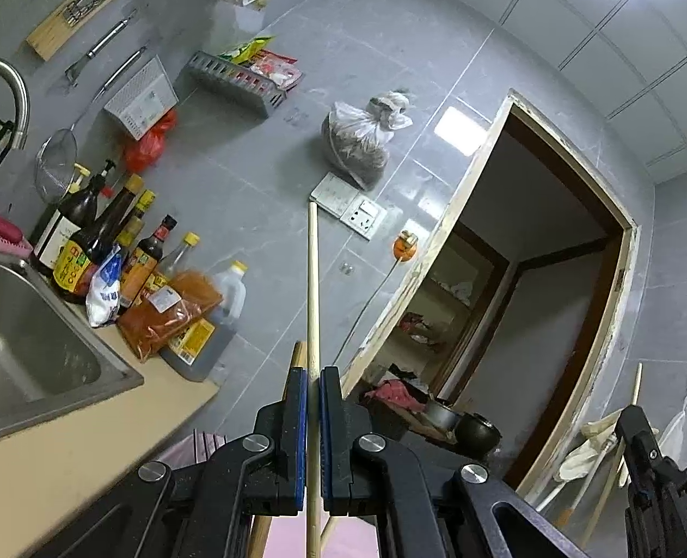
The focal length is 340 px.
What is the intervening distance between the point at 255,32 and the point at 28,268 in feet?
2.90

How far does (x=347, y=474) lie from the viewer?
72 mm

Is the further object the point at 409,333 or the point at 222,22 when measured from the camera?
the point at 409,333

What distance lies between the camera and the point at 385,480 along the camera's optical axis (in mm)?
68

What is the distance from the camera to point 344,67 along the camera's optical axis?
823mm

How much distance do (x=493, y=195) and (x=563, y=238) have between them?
0.53 m

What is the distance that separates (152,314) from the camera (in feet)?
1.77

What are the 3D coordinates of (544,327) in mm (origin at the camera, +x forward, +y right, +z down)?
(1462, 1027, 234)

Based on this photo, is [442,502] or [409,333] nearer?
[442,502]

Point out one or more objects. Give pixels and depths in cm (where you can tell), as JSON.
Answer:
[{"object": "wall socket", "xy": [355, 208], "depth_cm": 76.2}, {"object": "beige counter", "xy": [8, 485]}]

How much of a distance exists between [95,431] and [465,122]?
1063 mm

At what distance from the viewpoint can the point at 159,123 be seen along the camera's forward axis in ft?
2.08

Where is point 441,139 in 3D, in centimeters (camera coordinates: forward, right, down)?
(83.4, 27.4, -38.1)

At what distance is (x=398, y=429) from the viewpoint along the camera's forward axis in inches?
44.67

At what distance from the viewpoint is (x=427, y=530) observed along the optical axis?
5.2 centimetres

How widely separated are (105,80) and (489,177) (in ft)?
6.39

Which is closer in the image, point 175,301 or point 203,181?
point 175,301

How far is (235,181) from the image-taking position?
736 mm
